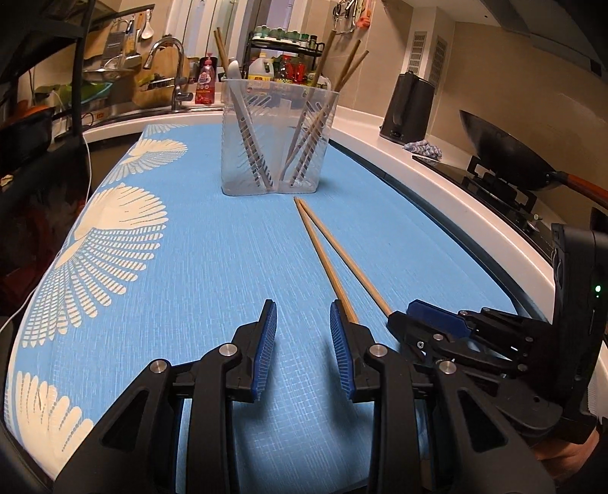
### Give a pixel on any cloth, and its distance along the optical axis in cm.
(424, 148), 58.1 centimeters

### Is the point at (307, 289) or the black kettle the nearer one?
point at (307, 289)

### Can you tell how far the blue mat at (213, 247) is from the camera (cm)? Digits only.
21.1

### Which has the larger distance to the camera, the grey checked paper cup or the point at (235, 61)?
no grey checked paper cup visible

